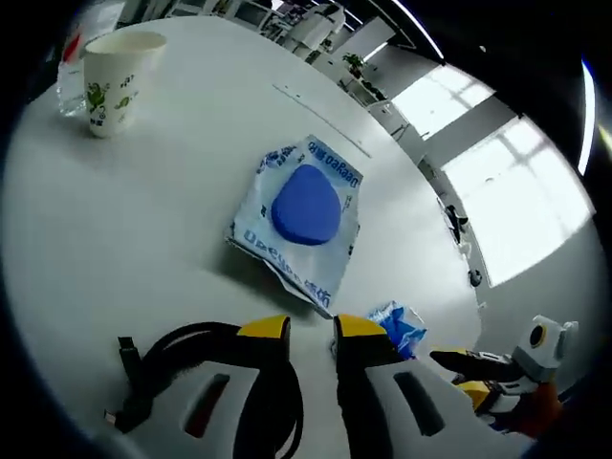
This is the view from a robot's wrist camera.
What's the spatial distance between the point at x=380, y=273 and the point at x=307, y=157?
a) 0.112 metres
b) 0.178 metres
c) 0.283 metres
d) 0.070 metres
b)
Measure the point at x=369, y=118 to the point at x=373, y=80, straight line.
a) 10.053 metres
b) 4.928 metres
b)
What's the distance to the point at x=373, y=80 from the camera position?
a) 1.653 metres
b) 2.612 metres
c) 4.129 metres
c)
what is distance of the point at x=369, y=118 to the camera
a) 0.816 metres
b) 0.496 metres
a)
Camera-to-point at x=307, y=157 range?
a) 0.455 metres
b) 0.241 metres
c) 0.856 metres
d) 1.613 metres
b)
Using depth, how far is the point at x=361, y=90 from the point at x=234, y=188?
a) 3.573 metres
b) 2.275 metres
a)
